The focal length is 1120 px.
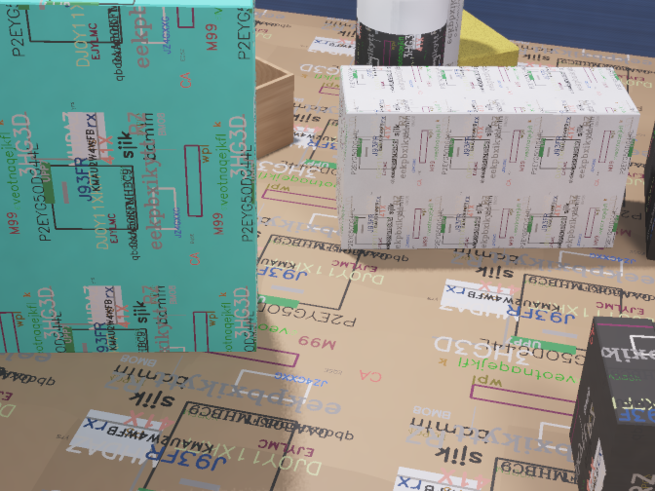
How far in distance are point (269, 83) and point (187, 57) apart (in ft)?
0.856

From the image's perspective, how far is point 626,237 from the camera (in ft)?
2.413

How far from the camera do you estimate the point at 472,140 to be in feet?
2.209

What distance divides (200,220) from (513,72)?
24.6 cm

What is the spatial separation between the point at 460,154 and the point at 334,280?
0.109 meters

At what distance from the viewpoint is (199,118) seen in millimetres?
544

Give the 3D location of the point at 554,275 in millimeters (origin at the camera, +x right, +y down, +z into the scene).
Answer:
(142, 19, 698)

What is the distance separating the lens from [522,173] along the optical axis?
0.688 metres

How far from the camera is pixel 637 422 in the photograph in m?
0.473

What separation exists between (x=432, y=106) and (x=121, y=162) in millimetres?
203

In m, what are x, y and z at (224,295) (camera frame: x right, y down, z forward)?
(-0.056, 0.027, 0.606)

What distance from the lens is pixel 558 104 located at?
26.54 inches

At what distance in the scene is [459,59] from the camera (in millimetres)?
870

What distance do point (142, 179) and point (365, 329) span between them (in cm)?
16.5

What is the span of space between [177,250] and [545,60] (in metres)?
0.484

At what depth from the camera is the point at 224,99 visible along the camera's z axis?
53.9 centimetres

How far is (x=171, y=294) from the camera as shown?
0.604 m

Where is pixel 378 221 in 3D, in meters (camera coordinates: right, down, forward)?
(0.032, -0.015, 0.703)
